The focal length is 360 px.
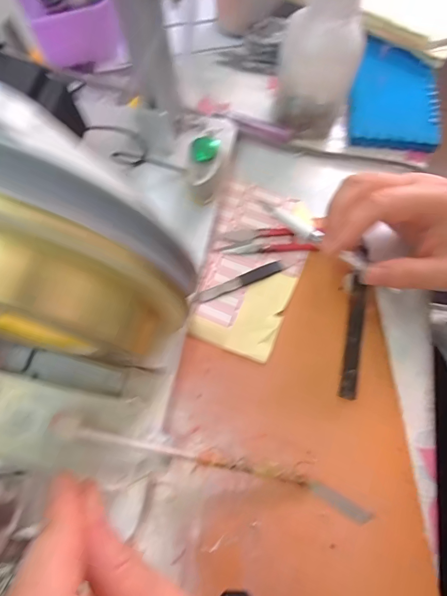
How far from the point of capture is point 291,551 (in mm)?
229

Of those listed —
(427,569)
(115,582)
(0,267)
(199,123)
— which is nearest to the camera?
(0,267)

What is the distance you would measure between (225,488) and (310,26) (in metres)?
0.34

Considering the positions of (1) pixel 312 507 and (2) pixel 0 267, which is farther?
(1) pixel 312 507

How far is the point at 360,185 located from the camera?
0.775ft

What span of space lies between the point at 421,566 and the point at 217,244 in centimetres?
26.3

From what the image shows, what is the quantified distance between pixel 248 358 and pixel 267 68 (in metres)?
0.31

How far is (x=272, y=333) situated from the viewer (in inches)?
11.00

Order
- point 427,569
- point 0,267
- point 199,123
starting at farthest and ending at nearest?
point 199,123 → point 427,569 → point 0,267

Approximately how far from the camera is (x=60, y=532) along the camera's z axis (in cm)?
11.3

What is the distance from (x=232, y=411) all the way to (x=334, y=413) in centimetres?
7.3

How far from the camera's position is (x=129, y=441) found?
22.6 cm

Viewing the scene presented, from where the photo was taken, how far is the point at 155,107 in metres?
0.29

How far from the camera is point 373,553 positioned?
0.23 meters

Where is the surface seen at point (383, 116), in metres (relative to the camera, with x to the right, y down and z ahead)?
(0.153, -0.174, 0.345)

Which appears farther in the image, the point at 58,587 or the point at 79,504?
the point at 79,504

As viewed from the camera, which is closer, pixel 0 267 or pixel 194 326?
pixel 0 267

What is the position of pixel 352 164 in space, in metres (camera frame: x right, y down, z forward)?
(0.120, -0.124, 0.335)

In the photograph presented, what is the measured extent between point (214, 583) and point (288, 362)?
0.489 feet

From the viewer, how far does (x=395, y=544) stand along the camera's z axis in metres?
0.23

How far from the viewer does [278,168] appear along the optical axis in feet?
1.12

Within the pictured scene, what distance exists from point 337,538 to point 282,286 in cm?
17.7

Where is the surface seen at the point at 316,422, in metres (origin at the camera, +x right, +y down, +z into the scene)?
(0.067, 0.089, 0.258)
